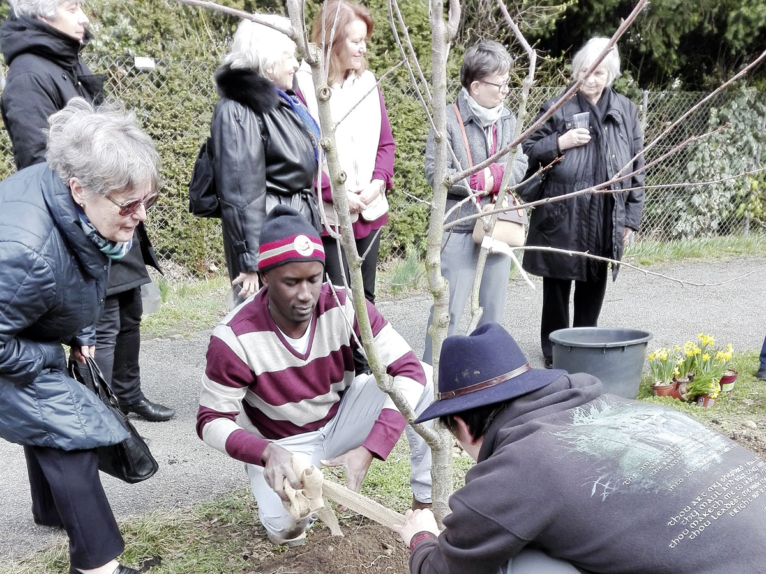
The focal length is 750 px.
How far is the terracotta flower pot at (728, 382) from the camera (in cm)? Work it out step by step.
Opposite edges: (731, 369), (724, 392)
True span ≈ 14.2 cm
Span in the image = √((731 − 724)² + (392 − 369)²) = 24 px
Distance from the camera = focal length × true span / span in the image = 750 × 14.2 / 24 = 443.8 cm
